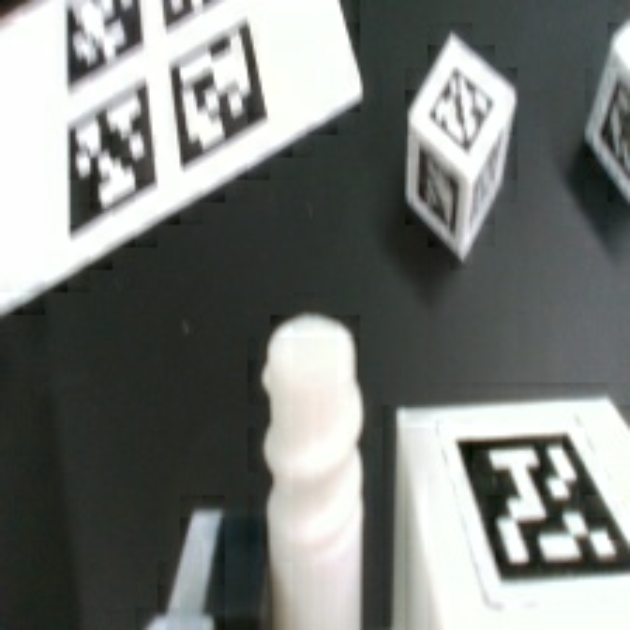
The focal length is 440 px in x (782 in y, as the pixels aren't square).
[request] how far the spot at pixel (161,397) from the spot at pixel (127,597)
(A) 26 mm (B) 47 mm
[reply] B
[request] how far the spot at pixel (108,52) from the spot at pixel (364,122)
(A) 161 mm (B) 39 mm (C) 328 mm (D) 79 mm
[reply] A
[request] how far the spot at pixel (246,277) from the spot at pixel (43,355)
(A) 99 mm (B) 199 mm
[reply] A
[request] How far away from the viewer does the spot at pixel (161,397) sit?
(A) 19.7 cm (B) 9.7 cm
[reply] A
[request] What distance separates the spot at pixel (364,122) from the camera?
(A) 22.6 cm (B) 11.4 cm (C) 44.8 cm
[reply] A
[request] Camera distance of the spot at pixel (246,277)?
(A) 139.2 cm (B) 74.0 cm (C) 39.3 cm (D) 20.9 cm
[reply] D
